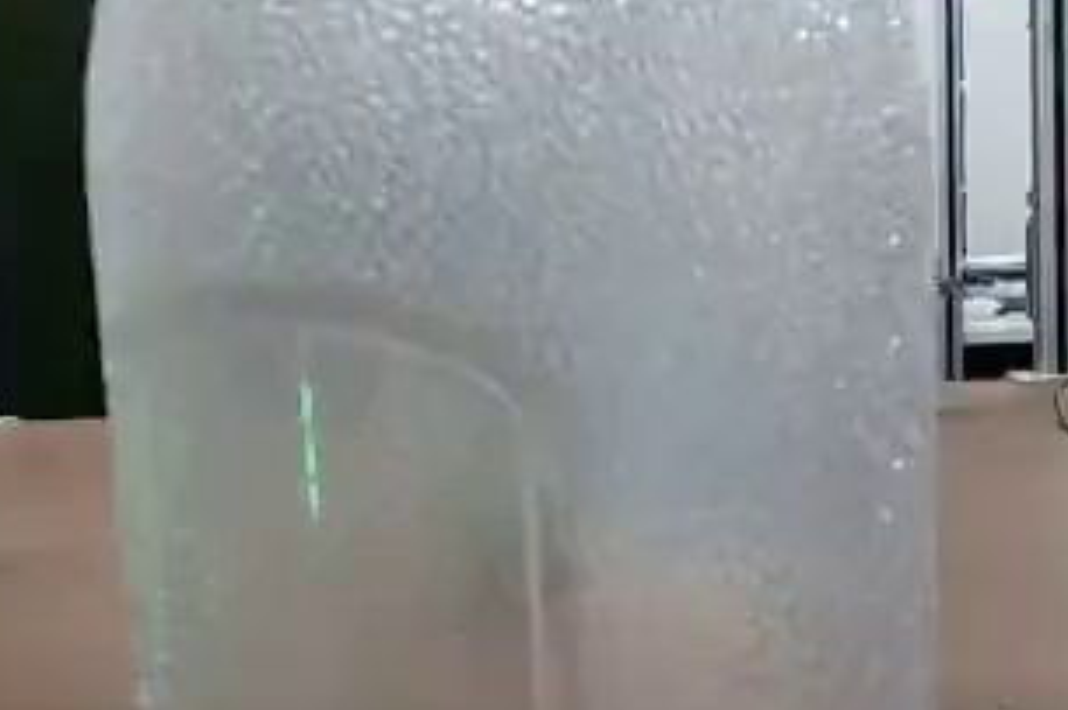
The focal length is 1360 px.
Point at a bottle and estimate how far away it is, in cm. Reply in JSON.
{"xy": [512, 145], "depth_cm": 11.2}
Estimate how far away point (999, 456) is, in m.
1.011
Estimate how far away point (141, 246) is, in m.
0.117
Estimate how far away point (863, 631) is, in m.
0.132
